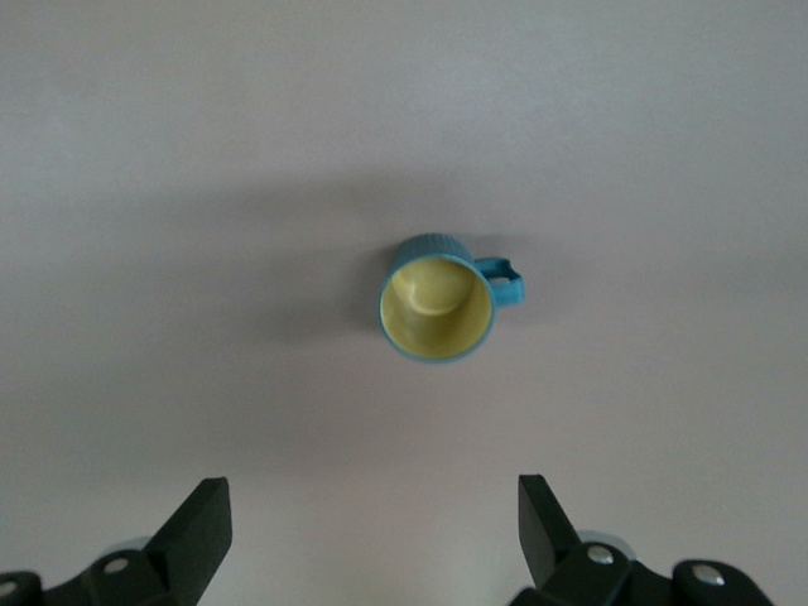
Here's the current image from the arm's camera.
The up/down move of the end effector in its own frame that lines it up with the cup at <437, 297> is 3.5 cm up.
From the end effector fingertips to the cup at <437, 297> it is 28.2 cm.
